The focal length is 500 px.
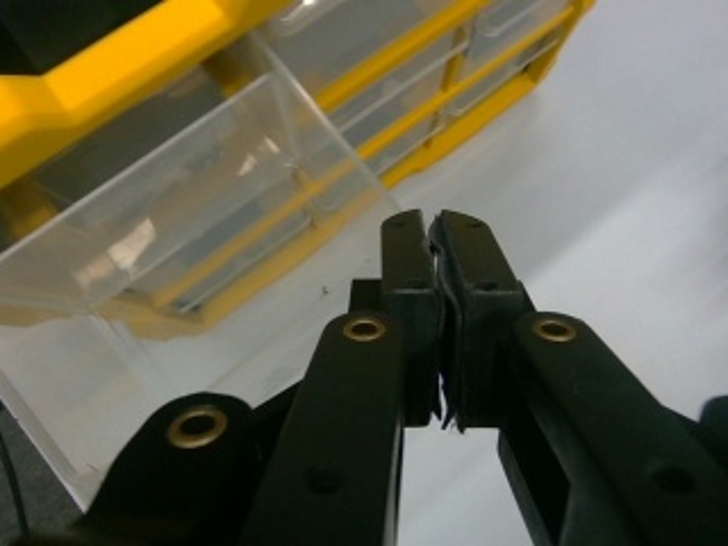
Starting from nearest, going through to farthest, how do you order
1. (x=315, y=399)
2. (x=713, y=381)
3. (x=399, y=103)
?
(x=315, y=399) < (x=399, y=103) < (x=713, y=381)

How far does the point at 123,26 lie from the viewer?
0.142 meters

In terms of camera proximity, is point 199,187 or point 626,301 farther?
point 626,301

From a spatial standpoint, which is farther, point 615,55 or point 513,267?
point 615,55

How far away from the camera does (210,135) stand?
6.48 inches

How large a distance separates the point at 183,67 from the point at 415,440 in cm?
35.5

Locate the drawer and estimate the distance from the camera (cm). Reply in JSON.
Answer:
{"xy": [144, 240], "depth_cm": 19.5}

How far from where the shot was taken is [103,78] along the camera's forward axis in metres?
0.139

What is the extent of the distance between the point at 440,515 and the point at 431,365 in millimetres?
376

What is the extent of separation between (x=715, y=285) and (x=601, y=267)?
0.367ft

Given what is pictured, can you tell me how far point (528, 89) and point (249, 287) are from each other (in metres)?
0.312

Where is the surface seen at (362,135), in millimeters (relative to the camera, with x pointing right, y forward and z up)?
(0, 316, 88)

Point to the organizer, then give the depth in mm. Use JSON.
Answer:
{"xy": [87, 78], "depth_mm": 139}

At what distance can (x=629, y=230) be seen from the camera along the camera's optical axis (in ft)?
1.487

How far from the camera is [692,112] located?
0.473 m

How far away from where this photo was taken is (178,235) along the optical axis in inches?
8.44

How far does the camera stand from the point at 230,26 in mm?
145

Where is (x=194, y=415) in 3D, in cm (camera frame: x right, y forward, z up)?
(-2.2, 6.5, -1.8)

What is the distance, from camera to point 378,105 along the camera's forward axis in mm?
266
